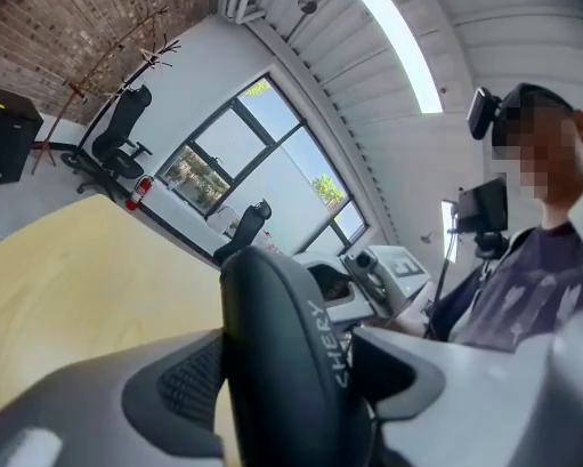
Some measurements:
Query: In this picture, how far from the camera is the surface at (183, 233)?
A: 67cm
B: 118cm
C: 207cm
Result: C
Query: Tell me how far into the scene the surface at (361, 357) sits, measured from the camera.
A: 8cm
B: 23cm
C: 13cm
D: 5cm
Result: A
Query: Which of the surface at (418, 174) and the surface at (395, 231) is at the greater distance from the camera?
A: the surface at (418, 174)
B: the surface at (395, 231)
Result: B
